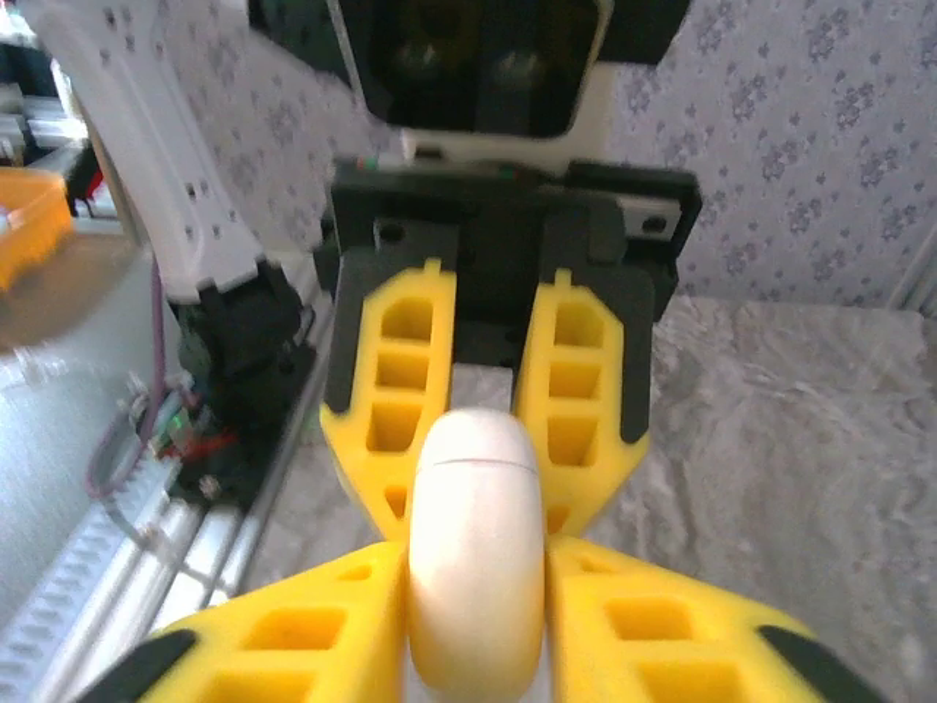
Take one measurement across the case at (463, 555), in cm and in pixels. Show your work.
Actual size ≈ 2.0 cm
Edge pixels: (407, 555), (543, 555)
Apparent size = 543 - 407 = 136 px
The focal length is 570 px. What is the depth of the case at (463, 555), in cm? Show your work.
Depth = focal length * actual size / apparent size = 570 * 2.0 / 136 = 8.4 cm
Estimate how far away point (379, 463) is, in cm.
11.3
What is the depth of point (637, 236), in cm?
15.1
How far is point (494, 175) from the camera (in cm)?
14.1
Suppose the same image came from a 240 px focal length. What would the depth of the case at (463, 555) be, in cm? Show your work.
Depth = focal length * actual size / apparent size = 240 * 2.0 / 136 = 3.5 cm
